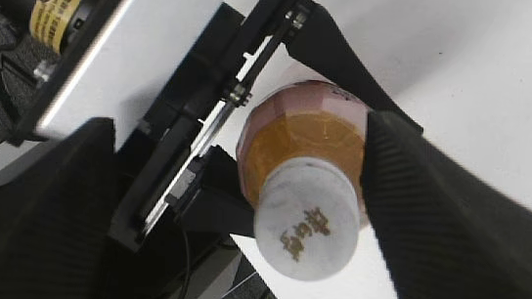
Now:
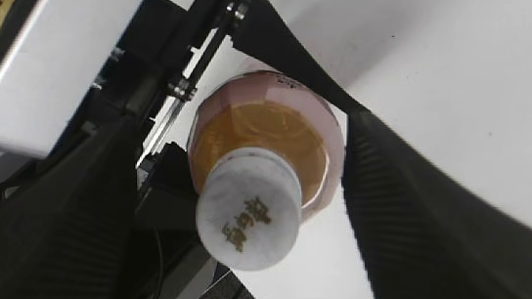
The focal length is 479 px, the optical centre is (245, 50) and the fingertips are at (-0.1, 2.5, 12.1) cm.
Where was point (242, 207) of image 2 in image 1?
[301, 217]
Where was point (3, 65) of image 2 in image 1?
[83, 62]
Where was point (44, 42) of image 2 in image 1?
[123, 42]
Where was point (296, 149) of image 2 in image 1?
[351, 162]
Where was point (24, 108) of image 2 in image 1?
[99, 105]
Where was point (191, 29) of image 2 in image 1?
[248, 36]
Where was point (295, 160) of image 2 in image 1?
[350, 172]
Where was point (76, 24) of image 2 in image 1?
[155, 27]
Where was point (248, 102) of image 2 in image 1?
[304, 111]
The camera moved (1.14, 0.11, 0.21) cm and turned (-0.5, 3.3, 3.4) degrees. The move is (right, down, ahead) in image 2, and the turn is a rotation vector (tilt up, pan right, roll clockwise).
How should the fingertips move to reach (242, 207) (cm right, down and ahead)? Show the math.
Same point in image 1: (301, 217)
Lens distortion: small
Without the rotation = (301, 217) rotated by (0.5, -3.3, -3.4) degrees = (283, 209)
Parallax in x = 283 - 242 = 41 px
Pixels from centre = 283 - 245 = 38 px
Depth = (focal length * move right - pixels from centre * move ahead) / parallax = (479 * 1.14 - 38 * 0.21) / 41 = (546.06 - 7.98) / 41 = 538.08 / 41 = 13.1 cm
Right of the camera = (x - centre x) * depth / focal length = (242 - 245) * 13.1 / 479 = -0.1 cm
Down from the camera = (y - centre y) * depth / focal length = (207 - 50) * 13.1 / 479 = 4.3 cm
Offset = (right, down, depth) - fingertips = (-0.1, 4.3, 13.1) - (-0.1, 2.5, 12.1) = (0.0, 1.8, 1.0) cm
Between the fingers? no
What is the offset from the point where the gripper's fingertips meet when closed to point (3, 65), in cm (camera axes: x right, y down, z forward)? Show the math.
Same point in image 1: (83, 62)
Lens distortion: small
Without the rotation = (83, 62) rotated by (0.5, -3.3, -3.4) degrees = (53, 69)
Parallax in x = 53 - 3 = 50 px
Pixels from centre = 53 - 245 = -192 px
Depth = (focal length * move right - pixels from centre * move ahead) / parallax = (479 * 1.14 - (-192) * 0.21) / 50 = (546.06 - (-40.32)) / 50 = 586.38 / 50 = 11.7 cm
Right of the camera = (x - centre x) * depth / focal length = (3 - 245) * 11.7 / 479 = -5.9 cm
Down from the camera = (y - centre y) * depth / focal length = (65 - 50) * 11.7 / 479 = 0.4 cm
Offset = (right, down, depth) - fingertips = (-5.9, 0.4, 11.7) - (-0.1, 2.5, 12.1) = (-5.8, -2.1, -0.4) cm
Between the fingers? no
